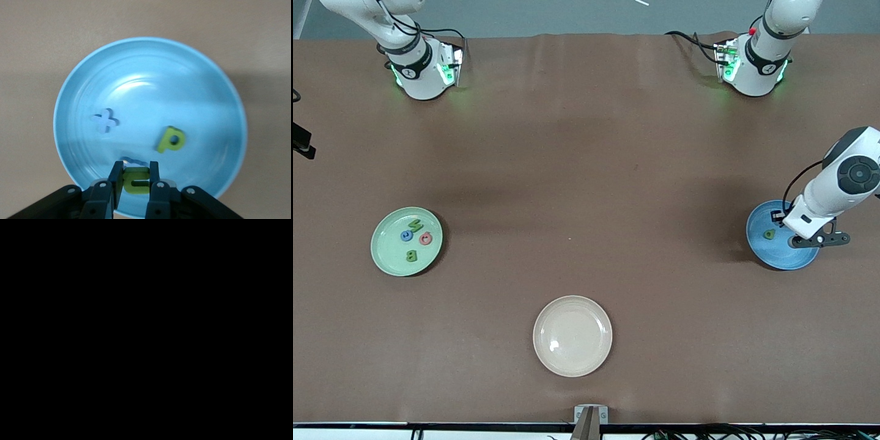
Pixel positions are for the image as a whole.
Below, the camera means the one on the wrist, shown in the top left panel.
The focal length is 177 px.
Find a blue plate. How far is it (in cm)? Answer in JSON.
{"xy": [150, 68], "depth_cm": 18.6}
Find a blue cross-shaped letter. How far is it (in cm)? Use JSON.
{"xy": [106, 121], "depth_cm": 20.3}
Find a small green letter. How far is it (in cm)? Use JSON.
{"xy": [136, 180], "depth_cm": 15.2}
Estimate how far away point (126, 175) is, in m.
0.15
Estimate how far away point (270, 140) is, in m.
0.19
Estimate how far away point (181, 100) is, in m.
0.19
